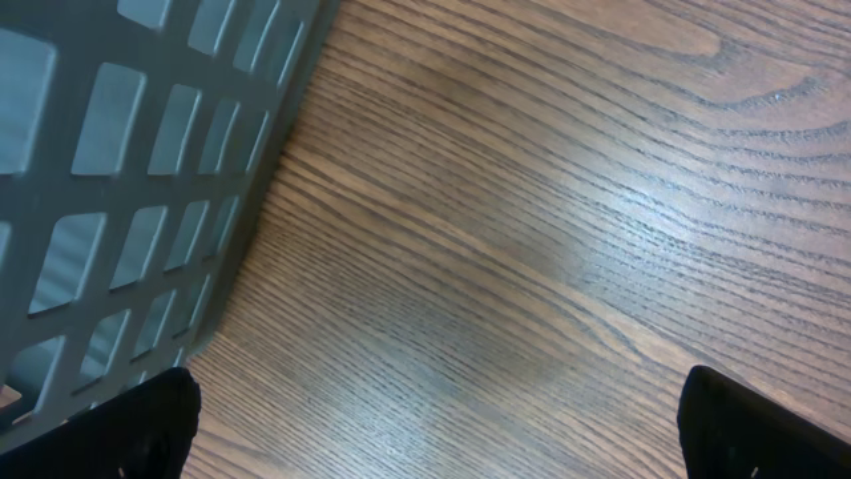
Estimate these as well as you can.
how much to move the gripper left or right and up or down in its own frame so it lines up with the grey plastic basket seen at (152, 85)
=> The gripper should go 0.069 metres to the left and 0.060 metres up.
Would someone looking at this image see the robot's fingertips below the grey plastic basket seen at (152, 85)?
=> Yes.
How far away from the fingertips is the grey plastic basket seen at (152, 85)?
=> Estimated at 0.101 metres.
